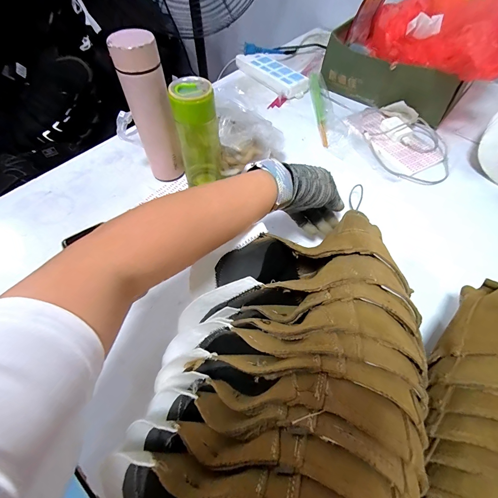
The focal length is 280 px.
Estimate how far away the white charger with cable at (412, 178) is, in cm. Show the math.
Edge pixels: (369, 149), (447, 149)
Real span ≈ 16.5 cm
Span in pixels = 447 - 369 = 78 px
Distance = focal length * real span / span in pixels = 280 * 16.5 / 78 = 59.2 cm
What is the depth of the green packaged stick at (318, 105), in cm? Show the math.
Edge pixels: (314, 72), (324, 147)
Real span ≈ 18.8 cm
Span in pixels = sqrt((324 - 314)^2 + (147 - 72)^2) = 76 px
Distance = focal length * real span / span in pixels = 280 * 18.8 / 76 = 69.3 cm
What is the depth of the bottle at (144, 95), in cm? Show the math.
Edge pixels: (126, 28), (176, 179)
Real span ≈ 26.0 cm
Span in pixels = sqrt((176 - 126)^2 + (179 - 28)^2) = 159 px
Distance = focal length * real span / span in pixels = 280 * 26.0 / 159 = 45.8 cm
